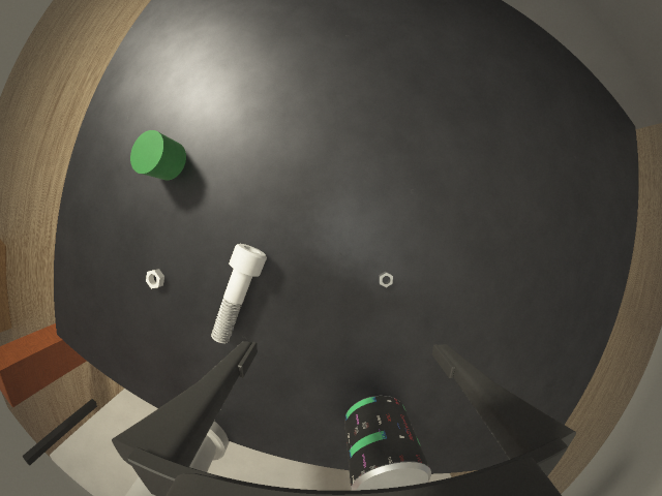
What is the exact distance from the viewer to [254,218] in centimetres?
24.1

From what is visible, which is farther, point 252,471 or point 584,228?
point 252,471

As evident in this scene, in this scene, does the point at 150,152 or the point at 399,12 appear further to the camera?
the point at 399,12

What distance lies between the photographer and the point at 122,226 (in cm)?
23.8

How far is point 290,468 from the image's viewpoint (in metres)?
0.481

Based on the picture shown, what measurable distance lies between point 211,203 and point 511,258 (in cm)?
33.6

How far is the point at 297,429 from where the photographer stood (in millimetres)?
263

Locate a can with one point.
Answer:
(383, 445)

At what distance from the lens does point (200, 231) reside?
0.791 feet

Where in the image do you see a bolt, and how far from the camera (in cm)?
(237, 288), 22.1 cm

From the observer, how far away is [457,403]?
264 millimetres

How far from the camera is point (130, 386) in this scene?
0.257 m

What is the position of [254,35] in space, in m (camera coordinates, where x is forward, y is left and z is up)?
(0.222, 0.090, 0.251)

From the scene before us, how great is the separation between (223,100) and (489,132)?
0.298 meters

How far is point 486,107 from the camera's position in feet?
0.767

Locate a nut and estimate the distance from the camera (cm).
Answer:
(389, 281), 24.4 cm

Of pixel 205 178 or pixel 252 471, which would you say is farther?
pixel 252 471

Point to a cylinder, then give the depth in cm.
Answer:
[157, 156], 19.0 cm

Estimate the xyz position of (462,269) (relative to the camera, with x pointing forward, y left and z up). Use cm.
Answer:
(24.9, -14.0, -2.3)

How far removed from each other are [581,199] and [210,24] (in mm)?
567

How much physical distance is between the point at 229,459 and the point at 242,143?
0.676m
